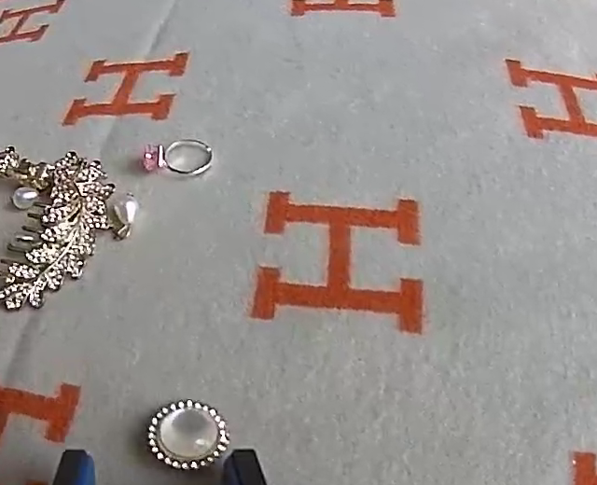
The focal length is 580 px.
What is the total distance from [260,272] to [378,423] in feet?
0.175

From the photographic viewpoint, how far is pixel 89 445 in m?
0.130

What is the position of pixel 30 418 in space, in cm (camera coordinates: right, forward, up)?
(-7.1, 13.5, -4.7)

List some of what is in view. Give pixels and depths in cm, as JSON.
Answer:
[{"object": "cream woven blanket", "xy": [482, 124], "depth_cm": 18.7}]

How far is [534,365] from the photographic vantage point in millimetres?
135

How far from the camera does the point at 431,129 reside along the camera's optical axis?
18.7 cm

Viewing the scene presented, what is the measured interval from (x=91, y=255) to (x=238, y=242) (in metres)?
0.046

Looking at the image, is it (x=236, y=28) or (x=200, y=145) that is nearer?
(x=200, y=145)

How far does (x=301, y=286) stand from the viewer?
0.154m

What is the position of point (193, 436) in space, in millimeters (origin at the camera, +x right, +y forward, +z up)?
(-24, 128, -46)

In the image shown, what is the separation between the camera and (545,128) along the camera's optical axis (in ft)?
0.607

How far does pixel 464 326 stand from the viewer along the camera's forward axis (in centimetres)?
14.3

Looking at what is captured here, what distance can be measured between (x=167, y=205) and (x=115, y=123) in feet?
0.170

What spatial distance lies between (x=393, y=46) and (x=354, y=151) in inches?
2.50

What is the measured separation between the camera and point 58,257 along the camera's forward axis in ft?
0.531

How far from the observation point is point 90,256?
0.166 meters

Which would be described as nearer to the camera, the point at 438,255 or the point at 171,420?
the point at 171,420
